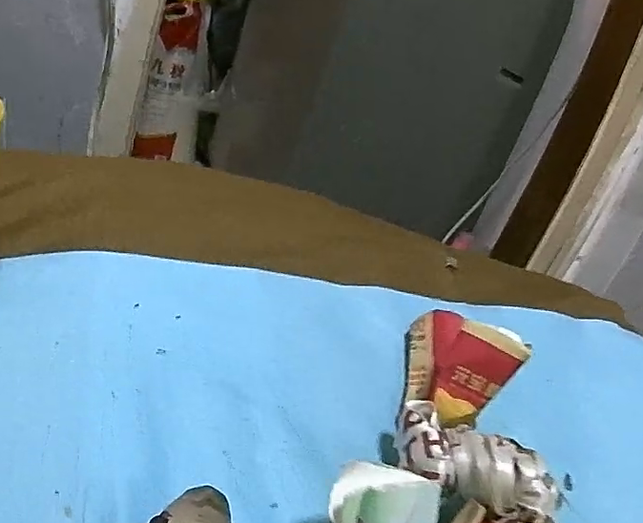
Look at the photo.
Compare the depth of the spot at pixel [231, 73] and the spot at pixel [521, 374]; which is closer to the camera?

the spot at pixel [521, 374]

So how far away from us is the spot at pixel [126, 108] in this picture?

61.5 centimetres

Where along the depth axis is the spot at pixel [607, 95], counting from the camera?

84.9 centimetres

